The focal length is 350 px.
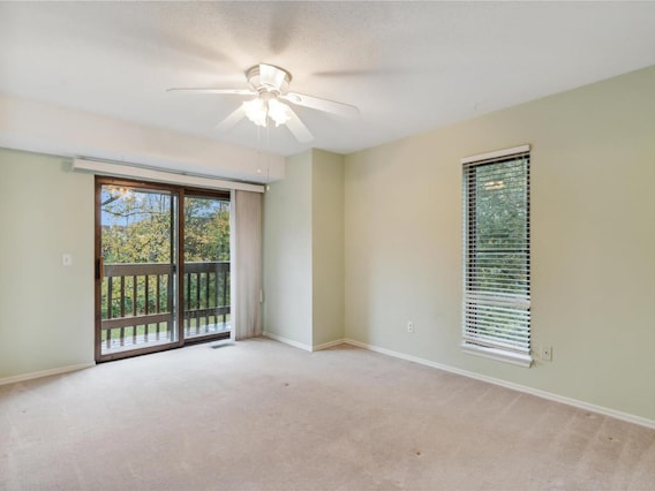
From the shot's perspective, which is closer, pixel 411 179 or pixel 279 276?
pixel 411 179

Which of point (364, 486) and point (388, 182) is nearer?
point (364, 486)

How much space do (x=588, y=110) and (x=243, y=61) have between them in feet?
8.23

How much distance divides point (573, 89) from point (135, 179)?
4.26 m

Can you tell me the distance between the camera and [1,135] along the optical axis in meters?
2.89

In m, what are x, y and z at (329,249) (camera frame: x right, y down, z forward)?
(0.02, 0.05, 4.39)

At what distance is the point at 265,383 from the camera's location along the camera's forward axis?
10.5ft

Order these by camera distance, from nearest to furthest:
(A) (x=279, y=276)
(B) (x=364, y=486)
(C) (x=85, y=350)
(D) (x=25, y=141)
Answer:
(B) (x=364, y=486), (D) (x=25, y=141), (C) (x=85, y=350), (A) (x=279, y=276)

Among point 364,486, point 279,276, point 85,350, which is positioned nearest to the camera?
point 364,486

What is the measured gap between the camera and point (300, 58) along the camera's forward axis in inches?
87.5

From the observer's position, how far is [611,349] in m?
2.49

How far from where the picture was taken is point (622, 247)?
2.44 m

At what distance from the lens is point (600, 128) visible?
2548 mm

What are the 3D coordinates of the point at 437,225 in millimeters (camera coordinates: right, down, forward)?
(1114, -203, 3541)

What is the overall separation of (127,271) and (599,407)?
4.58m

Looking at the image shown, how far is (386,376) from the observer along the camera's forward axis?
132 inches

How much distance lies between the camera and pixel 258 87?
238 cm

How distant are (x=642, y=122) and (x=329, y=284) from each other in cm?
322

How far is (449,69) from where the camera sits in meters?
2.36

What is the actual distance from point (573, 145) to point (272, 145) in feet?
9.72

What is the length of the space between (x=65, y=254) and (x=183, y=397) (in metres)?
1.93

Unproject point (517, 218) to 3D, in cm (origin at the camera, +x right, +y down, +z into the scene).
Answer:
(163, -23, 299)

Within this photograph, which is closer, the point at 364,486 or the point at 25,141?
the point at 364,486
